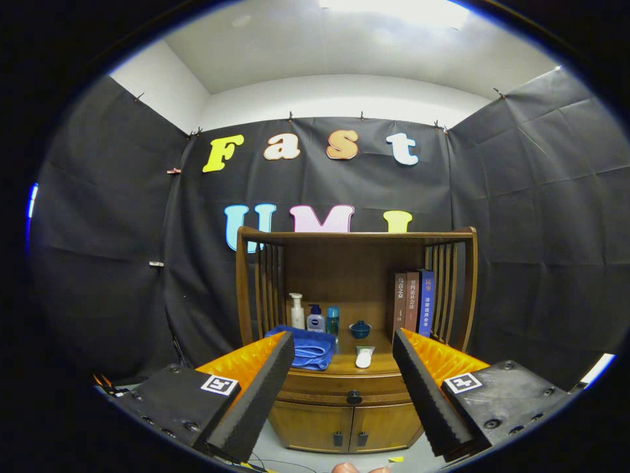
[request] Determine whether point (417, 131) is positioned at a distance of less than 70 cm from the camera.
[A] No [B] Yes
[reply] A
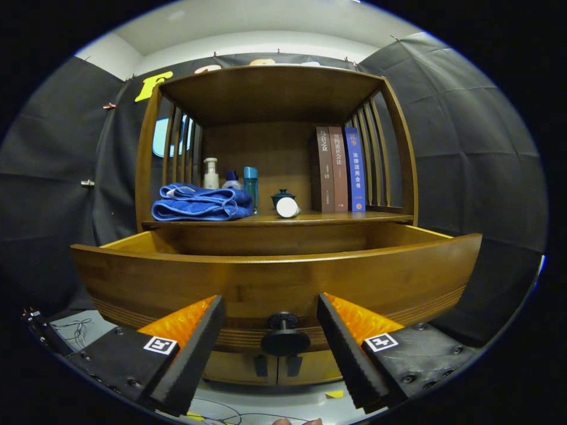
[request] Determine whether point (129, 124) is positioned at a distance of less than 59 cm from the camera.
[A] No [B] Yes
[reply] A
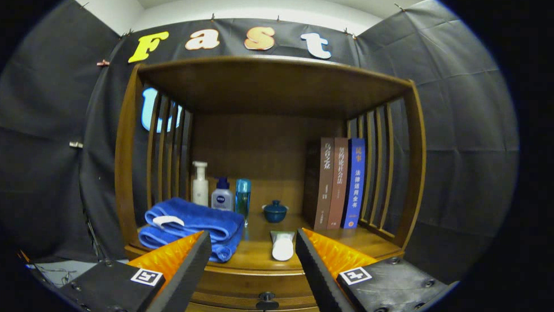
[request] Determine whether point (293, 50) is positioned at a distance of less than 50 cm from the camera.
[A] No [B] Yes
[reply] A
